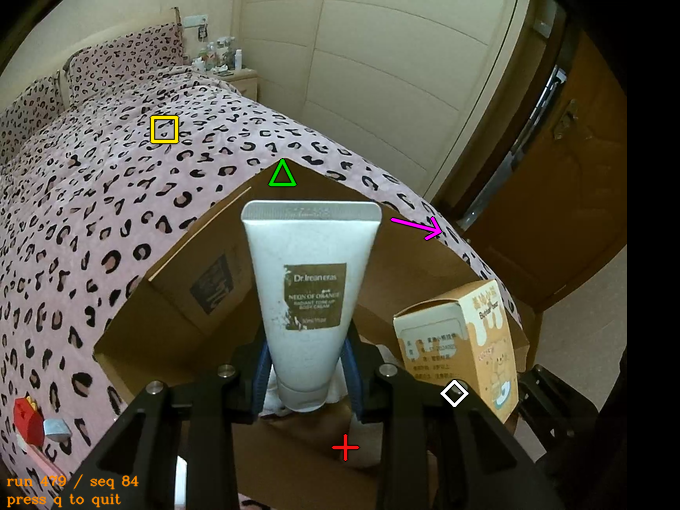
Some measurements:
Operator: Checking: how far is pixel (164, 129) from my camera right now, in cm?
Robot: 45.5 centimetres
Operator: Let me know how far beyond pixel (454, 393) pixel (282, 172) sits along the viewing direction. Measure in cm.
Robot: 7.6 centimetres
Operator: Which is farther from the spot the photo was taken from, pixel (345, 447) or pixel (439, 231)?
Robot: pixel (439, 231)
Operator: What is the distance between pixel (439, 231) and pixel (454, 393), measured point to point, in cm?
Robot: 37.7 centimetres
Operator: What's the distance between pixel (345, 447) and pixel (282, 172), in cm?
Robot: 24.3 centimetres
